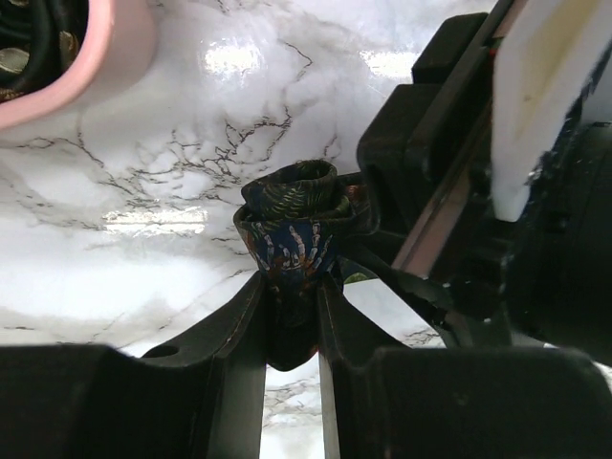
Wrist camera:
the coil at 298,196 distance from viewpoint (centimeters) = 12.9
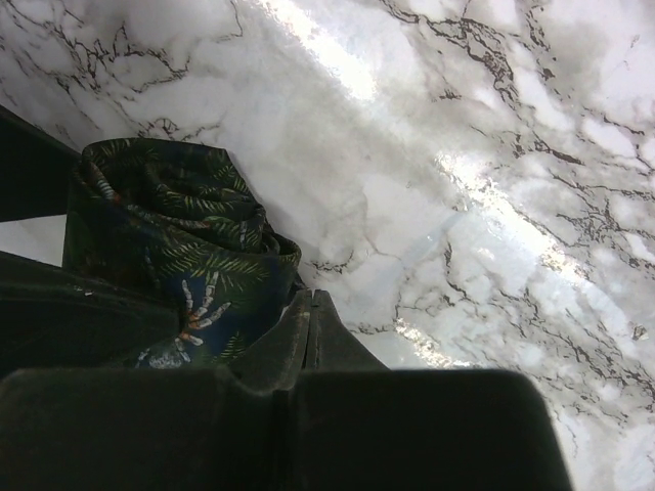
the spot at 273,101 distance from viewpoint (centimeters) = 16.0
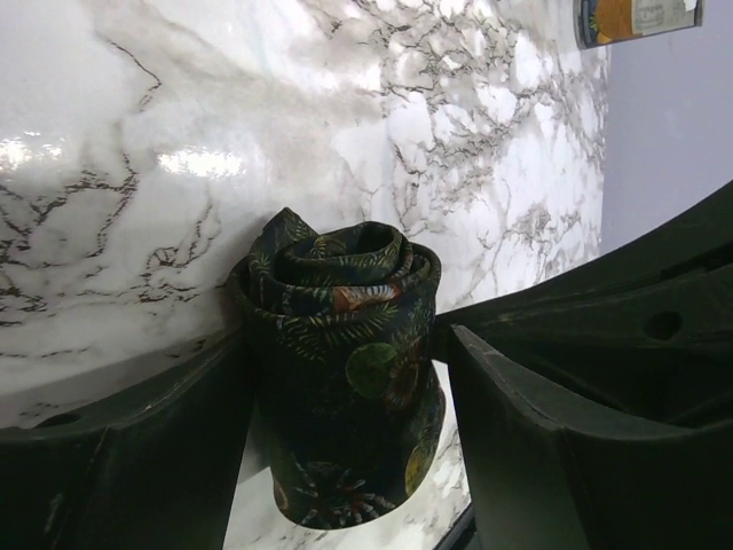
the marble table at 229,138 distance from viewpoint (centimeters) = 14.0
